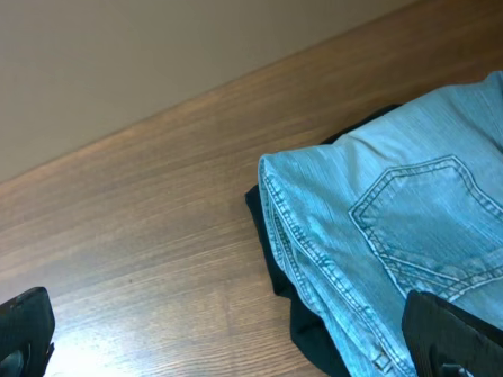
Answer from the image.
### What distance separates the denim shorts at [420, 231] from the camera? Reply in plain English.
Roughly 31.5 cm.

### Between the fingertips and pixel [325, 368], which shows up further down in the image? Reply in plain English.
In the image, pixel [325, 368] appears further down.

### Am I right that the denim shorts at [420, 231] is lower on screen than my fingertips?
No.

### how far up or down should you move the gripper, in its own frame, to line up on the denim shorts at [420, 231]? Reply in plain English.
In the gripper's own frame, the vertical correction needed to align with the denim shorts at [420, 231] is 10.5 cm down.

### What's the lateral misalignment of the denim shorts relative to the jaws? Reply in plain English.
15.8 cm right or so.

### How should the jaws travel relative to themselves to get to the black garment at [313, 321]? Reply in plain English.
Estimate: 6.6 cm right, 17.9 cm down and 16.5 cm forward.

